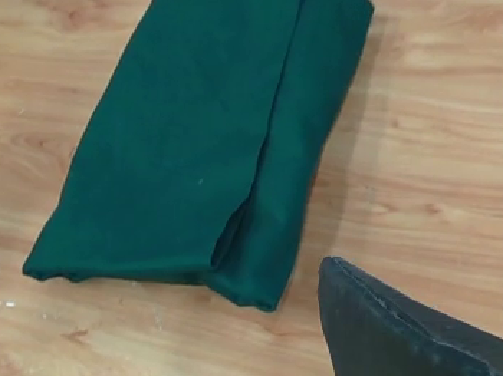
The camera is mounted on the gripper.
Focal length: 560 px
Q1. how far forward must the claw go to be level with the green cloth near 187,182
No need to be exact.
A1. 20 centimeters

